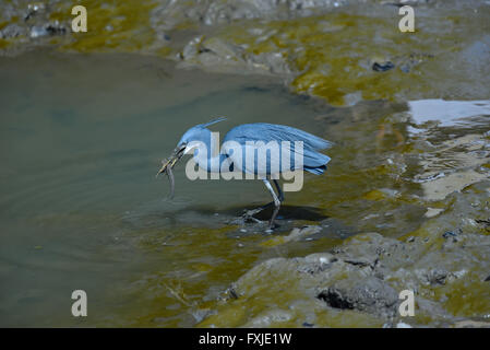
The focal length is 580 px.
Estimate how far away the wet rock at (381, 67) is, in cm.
901.6
